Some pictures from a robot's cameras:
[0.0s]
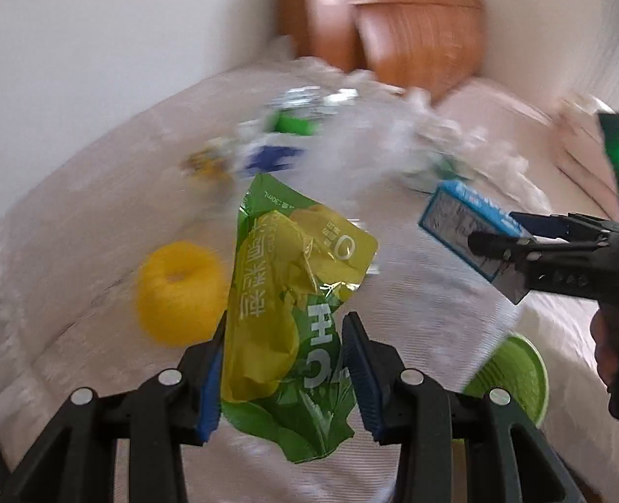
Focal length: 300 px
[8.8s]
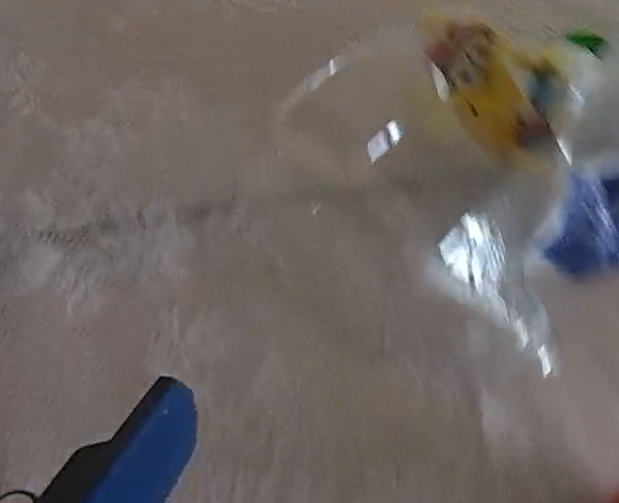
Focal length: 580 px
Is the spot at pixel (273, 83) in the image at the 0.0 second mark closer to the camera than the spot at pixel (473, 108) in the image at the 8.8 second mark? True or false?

False

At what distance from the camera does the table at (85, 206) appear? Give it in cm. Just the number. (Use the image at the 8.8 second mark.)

18.4

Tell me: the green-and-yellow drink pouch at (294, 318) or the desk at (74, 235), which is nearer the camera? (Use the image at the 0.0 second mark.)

green-and-yellow drink pouch

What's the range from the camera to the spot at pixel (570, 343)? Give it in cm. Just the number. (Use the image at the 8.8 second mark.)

18.4

